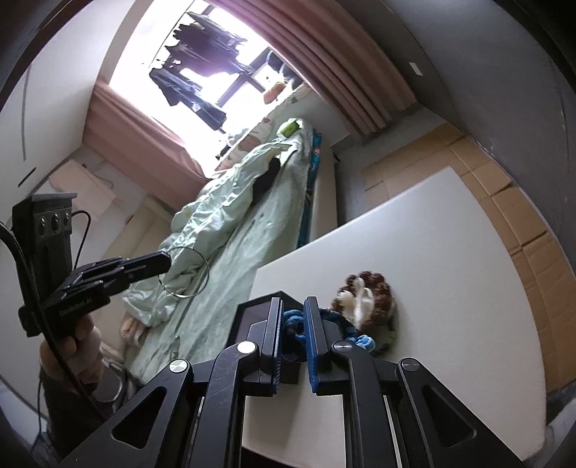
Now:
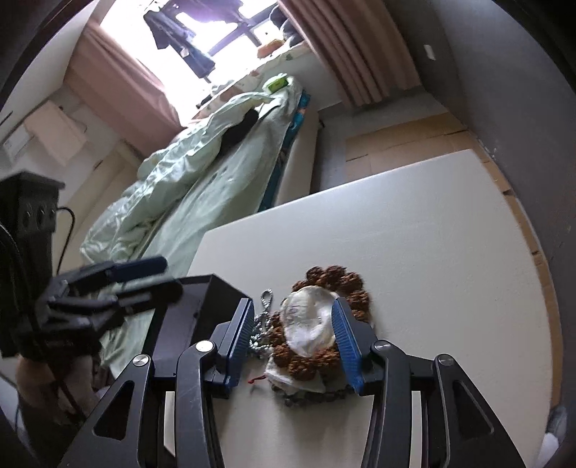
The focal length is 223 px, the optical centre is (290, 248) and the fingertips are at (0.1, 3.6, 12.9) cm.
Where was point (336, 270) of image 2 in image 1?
[366, 274]
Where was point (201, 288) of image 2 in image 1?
[263, 308]
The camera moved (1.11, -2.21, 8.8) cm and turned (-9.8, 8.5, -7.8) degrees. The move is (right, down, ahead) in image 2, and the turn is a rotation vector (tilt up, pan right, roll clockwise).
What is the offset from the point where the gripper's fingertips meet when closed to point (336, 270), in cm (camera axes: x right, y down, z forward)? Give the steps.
Same point in image 1: (366, 274)
Lens distortion: too large to triangulate
Estimated depth ≈ 17.3 cm
Right of the camera = (x − centre x) × depth / focal length = (336 − 290) × 17.3 / 223 = 3.6 cm
Down from the camera = (y − centre y) × depth / focal length = (270 − 248) × 17.3 / 223 = 1.7 cm
From the fingertips = (right, down, depth) − fingertips = (3.6, 1.7, 17.3) − (0.1, 3.6, 12.9) = (3.5, -1.9, 4.4) cm
Is that point where the fingertips would close? no
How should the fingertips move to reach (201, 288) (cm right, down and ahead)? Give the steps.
Same point in image 1: (263, 308)
Lens distortion: too large to triangulate
Estimated depth ≈ 19.7 cm
Right of the camera ≈ -8.6 cm
Down from the camera ≈ 3.8 cm
From the fingertips = (right, down, depth) − fingertips = (-8.6, 3.8, 19.7) − (0.1, 3.6, 12.9) = (-8.7, 0.2, 6.8) cm
Is that point where the fingertips would close? no
